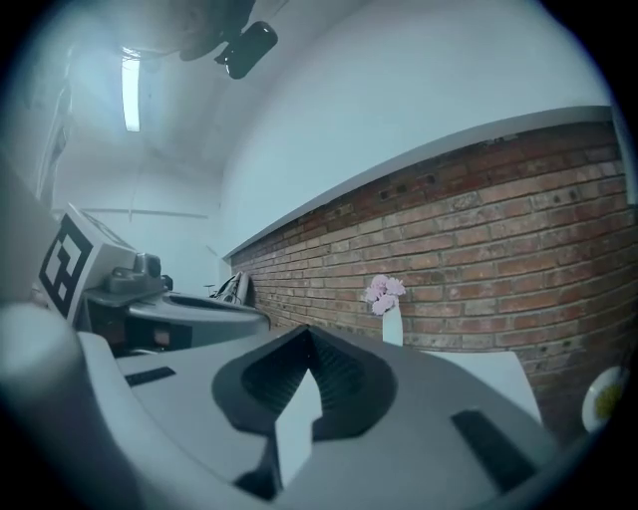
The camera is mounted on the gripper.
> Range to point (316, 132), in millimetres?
About 649 mm from the camera.
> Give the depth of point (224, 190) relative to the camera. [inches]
It's 80.3 in away.
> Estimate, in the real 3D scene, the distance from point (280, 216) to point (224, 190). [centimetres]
184.0 cm
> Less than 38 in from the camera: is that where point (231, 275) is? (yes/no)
No.
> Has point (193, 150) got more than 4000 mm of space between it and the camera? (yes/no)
No.
